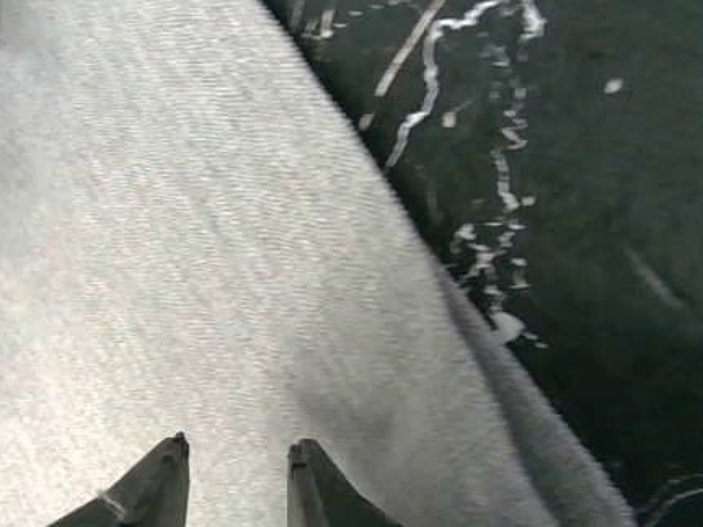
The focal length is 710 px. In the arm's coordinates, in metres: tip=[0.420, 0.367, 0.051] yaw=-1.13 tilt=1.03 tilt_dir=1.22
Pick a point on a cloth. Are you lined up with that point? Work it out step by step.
Cloth: pixel (163, 276)
Spot straight below the gripper: (319, 428)
Gap right in the picture ≈ -0.061 m
Gap up in the picture ≈ 0.032 m
Picture right, in the arm's axes = (cos(yaw), sin(yaw)) = (cos(-1.13), sin(-1.13)) = (0.427, -0.904)
Picture up, in the arm's axes = (-sin(yaw), cos(yaw)) = (0.904, 0.427)
Move = gap right × picture right + gap up × picture up = -0.061 × (0.427, -0.904) + 0.032 × (0.904, 0.427) = (0.003, 0.069) m
Target = tip + move = (0.420, 0.367) + (0.003, 0.069) = (0.423, 0.436) m
Distance to move = √(0.003² + 0.069²) = 0.069 m
Lined up (within 0.02 m)? 0.069 ≥ 0.02, so no
